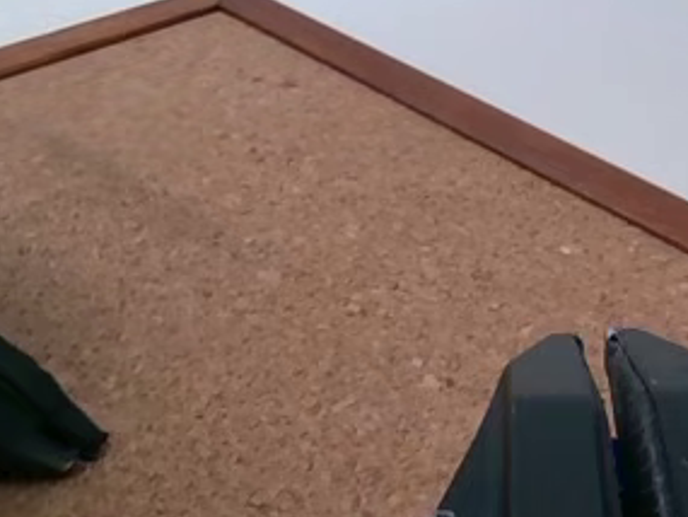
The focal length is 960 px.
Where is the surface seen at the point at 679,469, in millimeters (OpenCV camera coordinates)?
(24, 16, 66)

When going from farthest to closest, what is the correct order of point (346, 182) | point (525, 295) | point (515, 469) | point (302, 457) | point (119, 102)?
point (119, 102), point (346, 182), point (525, 295), point (302, 457), point (515, 469)

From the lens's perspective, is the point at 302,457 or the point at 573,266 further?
the point at 573,266

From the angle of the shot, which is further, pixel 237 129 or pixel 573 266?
pixel 237 129

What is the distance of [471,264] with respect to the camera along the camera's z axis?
0.766 feet

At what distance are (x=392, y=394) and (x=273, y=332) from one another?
0.034 meters

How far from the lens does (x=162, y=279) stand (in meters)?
0.236

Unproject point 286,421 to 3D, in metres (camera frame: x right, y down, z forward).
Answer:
(-0.011, 0.033, 0.196)

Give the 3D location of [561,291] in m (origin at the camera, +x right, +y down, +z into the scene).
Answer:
(0.052, 0.008, 0.223)

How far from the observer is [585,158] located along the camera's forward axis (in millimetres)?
267

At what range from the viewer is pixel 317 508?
178mm

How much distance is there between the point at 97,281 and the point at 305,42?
0.441ft

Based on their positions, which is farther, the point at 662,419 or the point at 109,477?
the point at 109,477

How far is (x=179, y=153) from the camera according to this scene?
0.284m

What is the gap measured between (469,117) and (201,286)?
0.104 metres

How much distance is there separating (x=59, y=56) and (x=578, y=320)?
208 mm

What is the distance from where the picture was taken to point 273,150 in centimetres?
28.3

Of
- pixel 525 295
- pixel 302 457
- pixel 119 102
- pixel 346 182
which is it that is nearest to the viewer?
pixel 302 457

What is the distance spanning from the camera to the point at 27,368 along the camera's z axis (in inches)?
7.40

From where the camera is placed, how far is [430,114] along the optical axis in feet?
0.961

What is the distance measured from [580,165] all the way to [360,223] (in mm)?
66

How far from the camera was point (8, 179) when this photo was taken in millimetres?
277

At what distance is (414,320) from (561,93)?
0.434 feet
